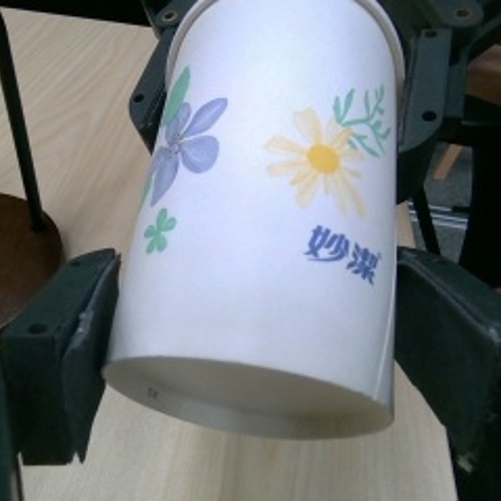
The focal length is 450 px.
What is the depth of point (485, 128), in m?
0.334
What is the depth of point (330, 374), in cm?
6.1
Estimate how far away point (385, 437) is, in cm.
18.3
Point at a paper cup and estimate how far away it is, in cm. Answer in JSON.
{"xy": [251, 339], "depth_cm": 6.0}
